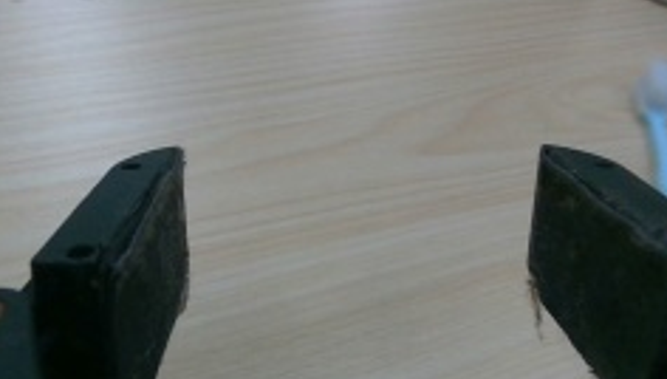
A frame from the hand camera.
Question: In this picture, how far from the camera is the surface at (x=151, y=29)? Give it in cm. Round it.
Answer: About 25 cm.

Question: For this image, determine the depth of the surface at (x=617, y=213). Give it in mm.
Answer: About 80 mm.

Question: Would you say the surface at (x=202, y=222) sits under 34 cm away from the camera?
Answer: Yes.

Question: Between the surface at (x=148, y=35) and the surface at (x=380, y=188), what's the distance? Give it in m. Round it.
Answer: About 0.12 m.

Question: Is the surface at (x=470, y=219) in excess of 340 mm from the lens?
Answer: No.

